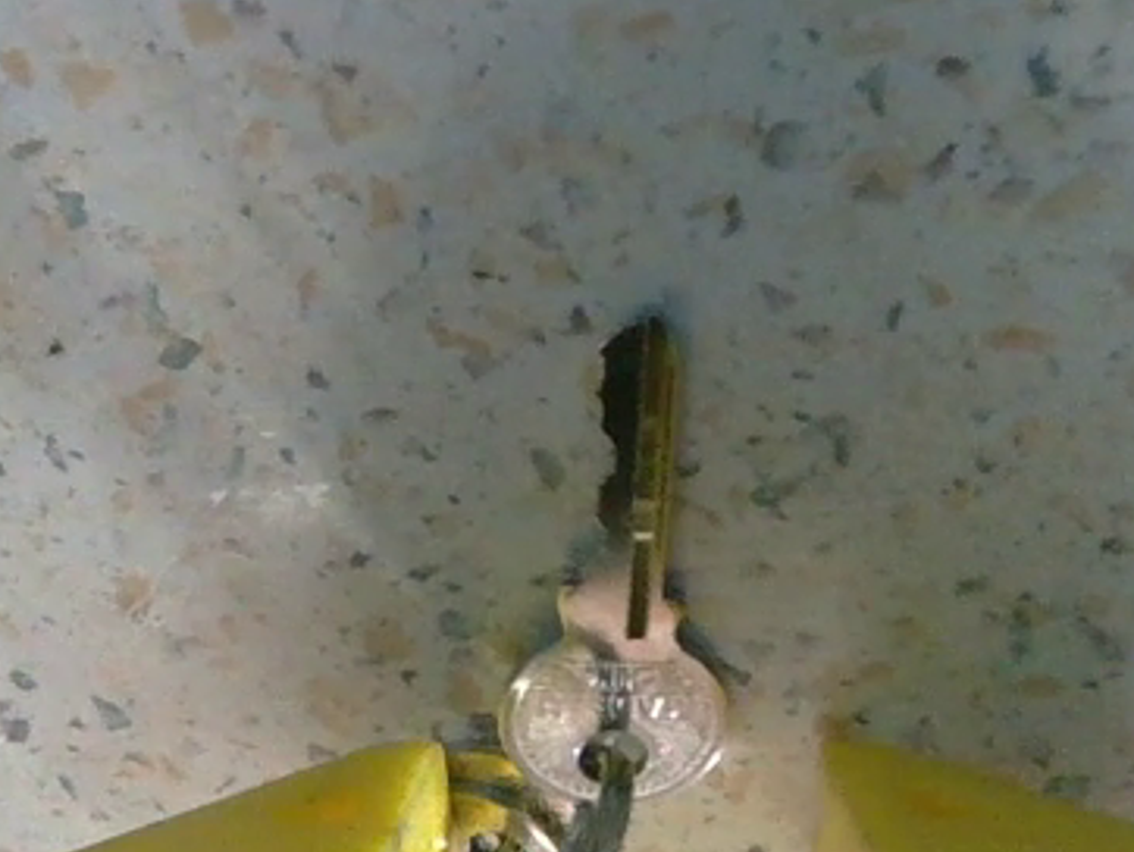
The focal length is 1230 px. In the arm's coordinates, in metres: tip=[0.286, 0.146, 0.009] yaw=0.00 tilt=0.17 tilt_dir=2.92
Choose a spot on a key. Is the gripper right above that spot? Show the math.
Key: pixel (615, 671)
Going straight down, the gripper lands at: (621, 803)
Error right in the image ~ -0.001 m
Error up in the image ~ 0.012 m
Image right, in the arm's axes = (cos(yaw), sin(yaw)) = (cos(0.00), sin(0.00)) = (1.000, 0.000)
Image up, in the arm's axes = (-sin(yaw), cos(yaw)) = (0.000, 1.000)
Move = error right * image right + error up * image up = -0.001 * (1.000, 0.000) + 0.012 * (0.000, 1.000) = (-0.001, 0.012) m
Target = tip + move = (0.286, 0.146) + (-0.001, 0.012) = (0.285, 0.158) m
Distance to move = sqrt((-0.001)**2 + 0.012**2) = 0.012 m
Lined up (within 0.02 m)? 0.012 < 0.02, so yes
